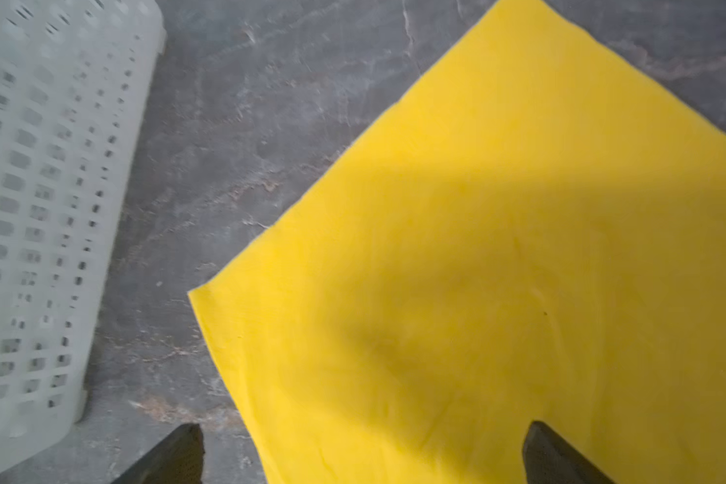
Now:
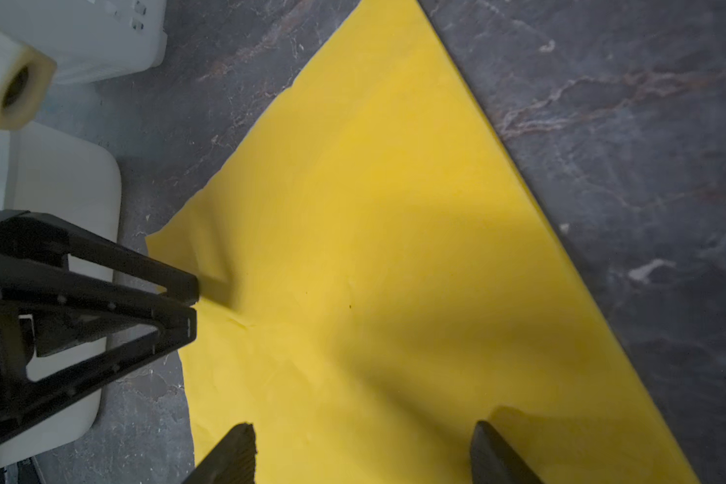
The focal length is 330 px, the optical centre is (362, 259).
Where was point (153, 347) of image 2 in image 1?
moved
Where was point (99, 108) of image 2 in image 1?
hidden
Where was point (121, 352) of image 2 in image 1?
moved
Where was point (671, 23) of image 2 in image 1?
out of view
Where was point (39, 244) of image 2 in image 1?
out of view
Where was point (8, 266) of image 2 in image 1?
out of view
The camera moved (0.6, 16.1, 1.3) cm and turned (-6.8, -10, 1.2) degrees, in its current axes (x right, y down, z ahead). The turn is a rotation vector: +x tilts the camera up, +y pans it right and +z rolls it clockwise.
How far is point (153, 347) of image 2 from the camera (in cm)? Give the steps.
In image 1: it moved, so can't triangulate
Depth ≈ 14.2 cm
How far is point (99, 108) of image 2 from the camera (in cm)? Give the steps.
In image 1: hidden, so can't triangulate
Depth ≈ 30.9 cm
